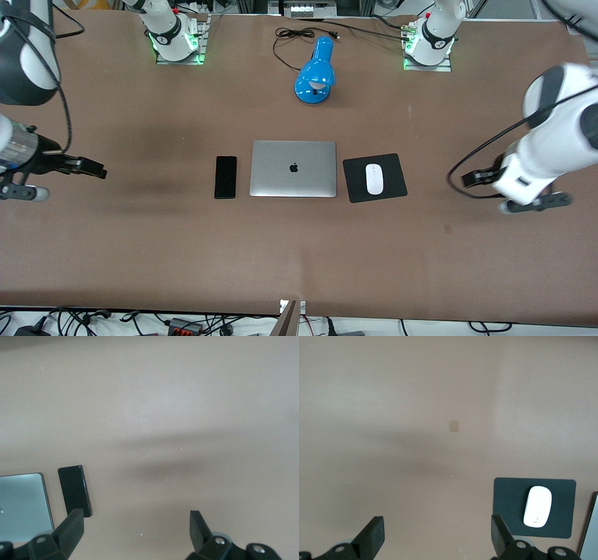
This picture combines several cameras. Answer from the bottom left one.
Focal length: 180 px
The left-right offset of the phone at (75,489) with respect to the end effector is 20.7 centimeters to the left.
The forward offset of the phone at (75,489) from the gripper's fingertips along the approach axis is 35.7 centimeters.
